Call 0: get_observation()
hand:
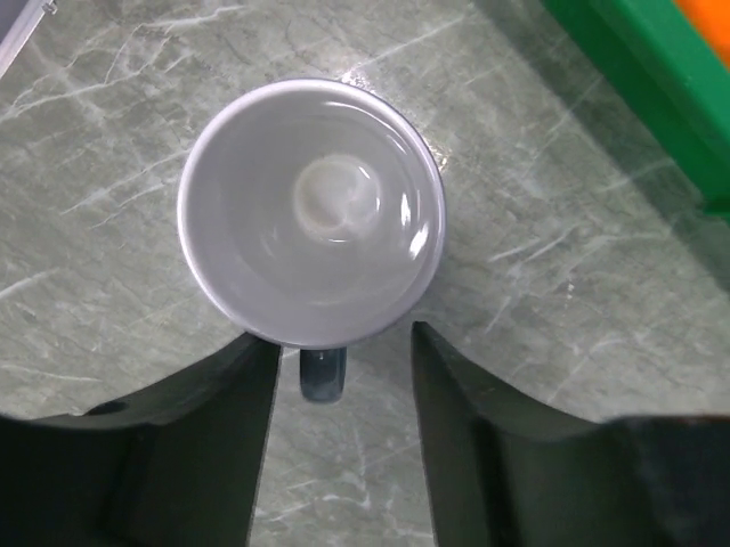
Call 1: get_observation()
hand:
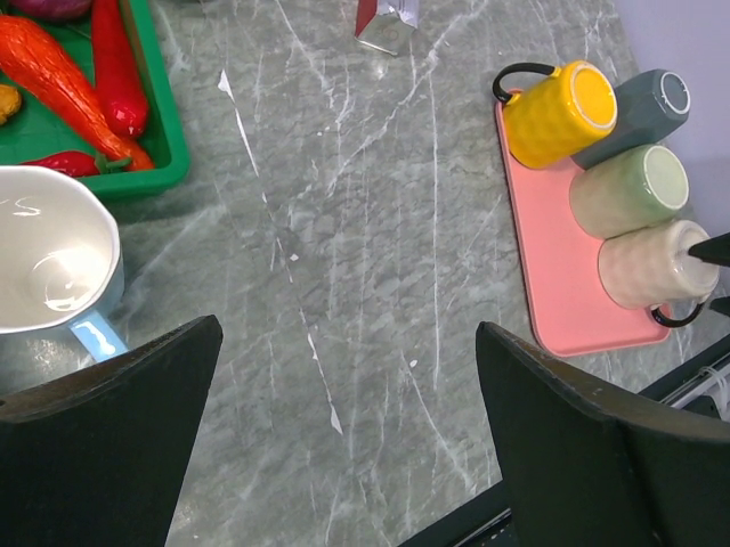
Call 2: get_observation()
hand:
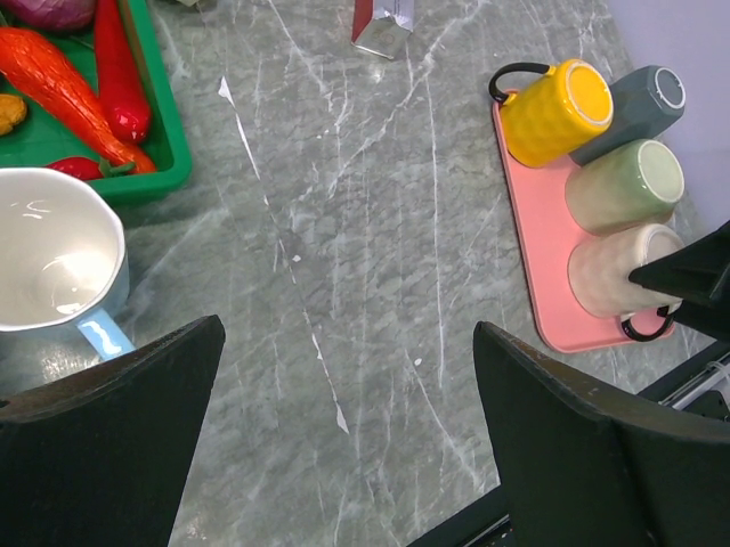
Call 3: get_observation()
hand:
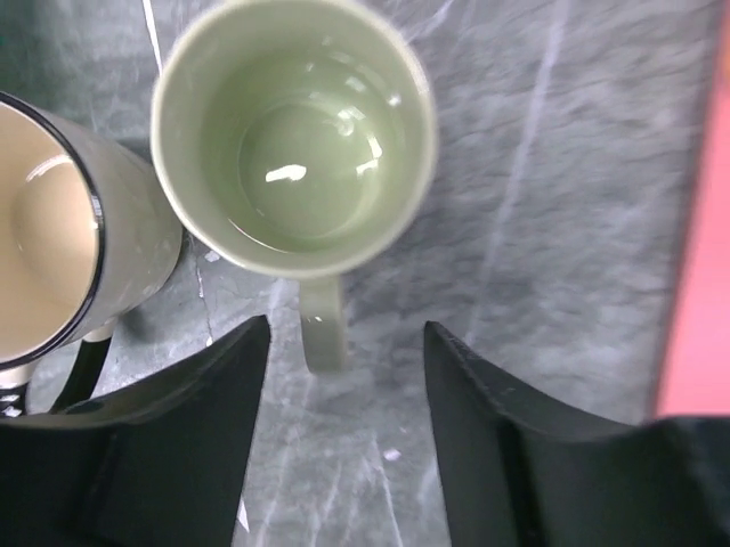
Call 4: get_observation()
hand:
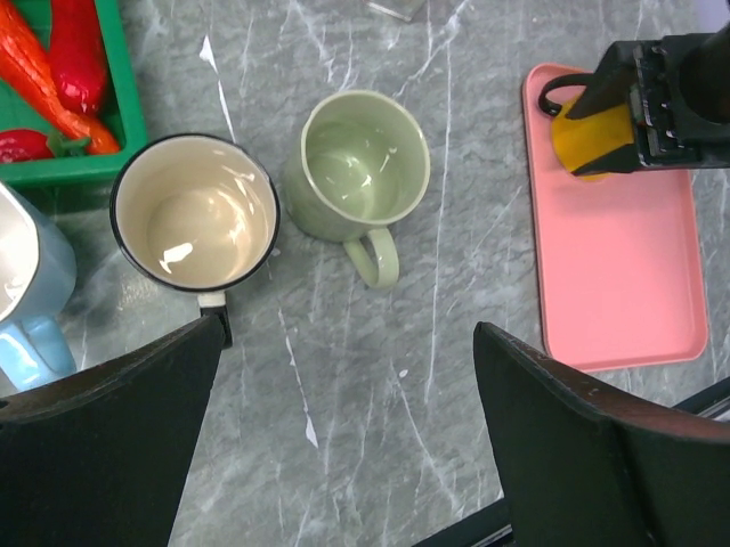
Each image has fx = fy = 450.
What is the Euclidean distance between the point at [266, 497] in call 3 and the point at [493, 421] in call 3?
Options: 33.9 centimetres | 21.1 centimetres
21.1 centimetres
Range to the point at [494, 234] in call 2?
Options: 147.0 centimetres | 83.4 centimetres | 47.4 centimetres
47.4 centimetres
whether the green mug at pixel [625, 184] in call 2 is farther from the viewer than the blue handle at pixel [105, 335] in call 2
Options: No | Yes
Yes
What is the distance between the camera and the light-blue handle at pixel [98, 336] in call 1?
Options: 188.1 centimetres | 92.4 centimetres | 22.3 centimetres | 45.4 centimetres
22.3 centimetres
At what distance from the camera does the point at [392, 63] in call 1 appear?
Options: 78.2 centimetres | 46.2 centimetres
46.2 centimetres
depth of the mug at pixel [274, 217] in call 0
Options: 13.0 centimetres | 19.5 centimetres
13.0 centimetres
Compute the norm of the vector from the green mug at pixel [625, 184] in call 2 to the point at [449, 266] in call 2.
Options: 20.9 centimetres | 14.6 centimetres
20.9 centimetres
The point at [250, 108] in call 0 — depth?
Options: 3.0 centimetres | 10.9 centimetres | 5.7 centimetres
10.9 centimetres
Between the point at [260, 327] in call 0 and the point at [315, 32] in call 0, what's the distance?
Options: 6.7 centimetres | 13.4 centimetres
13.4 centimetres
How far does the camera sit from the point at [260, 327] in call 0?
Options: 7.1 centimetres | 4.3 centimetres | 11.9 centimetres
11.9 centimetres
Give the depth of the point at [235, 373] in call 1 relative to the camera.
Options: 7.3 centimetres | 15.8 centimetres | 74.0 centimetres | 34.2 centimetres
34.2 centimetres
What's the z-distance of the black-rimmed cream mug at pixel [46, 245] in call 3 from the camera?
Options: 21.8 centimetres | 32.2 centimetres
21.8 centimetres
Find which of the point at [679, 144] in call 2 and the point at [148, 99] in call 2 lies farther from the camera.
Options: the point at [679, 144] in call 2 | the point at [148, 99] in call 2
the point at [679, 144] in call 2
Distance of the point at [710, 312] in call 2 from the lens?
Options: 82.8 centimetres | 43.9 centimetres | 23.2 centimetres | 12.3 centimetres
43.9 centimetres
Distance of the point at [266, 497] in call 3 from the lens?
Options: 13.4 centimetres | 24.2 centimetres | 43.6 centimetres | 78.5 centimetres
24.2 centimetres
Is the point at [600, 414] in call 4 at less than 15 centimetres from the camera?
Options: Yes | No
Yes
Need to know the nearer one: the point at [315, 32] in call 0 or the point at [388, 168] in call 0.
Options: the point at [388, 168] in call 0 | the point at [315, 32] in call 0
the point at [388, 168] in call 0
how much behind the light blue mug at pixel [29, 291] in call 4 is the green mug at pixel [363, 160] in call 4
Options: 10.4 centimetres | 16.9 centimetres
16.9 centimetres
